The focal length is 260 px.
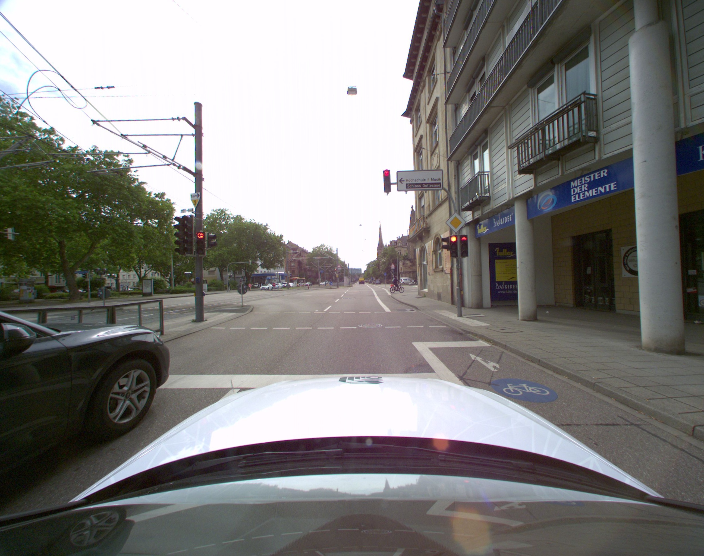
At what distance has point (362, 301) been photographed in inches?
742

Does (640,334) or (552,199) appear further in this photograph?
(552,199)

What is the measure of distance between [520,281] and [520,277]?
13 cm

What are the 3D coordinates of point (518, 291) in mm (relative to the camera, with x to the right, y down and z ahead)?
(5234, 485, 8525)

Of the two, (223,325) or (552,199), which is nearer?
(552,199)

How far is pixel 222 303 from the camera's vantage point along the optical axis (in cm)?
1873

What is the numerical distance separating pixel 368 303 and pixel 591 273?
431 inches

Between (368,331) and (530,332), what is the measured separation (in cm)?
407

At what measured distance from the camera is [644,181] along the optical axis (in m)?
4.74

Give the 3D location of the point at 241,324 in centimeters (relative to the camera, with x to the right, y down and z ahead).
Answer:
(-394, 161, 897)

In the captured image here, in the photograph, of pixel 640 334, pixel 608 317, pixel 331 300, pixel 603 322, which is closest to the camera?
pixel 640 334

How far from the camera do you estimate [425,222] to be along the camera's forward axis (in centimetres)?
1756

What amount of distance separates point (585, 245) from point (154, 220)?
5008 centimetres

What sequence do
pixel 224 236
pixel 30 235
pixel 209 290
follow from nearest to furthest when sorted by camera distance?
pixel 30 235, pixel 209 290, pixel 224 236

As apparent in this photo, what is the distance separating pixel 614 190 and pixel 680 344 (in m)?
3.24

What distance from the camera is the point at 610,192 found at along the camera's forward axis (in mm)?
5899

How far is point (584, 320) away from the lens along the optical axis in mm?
7863

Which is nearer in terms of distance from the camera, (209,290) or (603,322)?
(603,322)

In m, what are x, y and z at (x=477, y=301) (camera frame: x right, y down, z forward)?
(5.50, 1.12, 12.01)

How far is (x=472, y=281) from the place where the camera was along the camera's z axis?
1208 centimetres

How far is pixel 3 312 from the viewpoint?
185cm

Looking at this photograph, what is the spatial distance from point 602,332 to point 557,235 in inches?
284

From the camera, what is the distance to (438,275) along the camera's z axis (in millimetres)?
15972
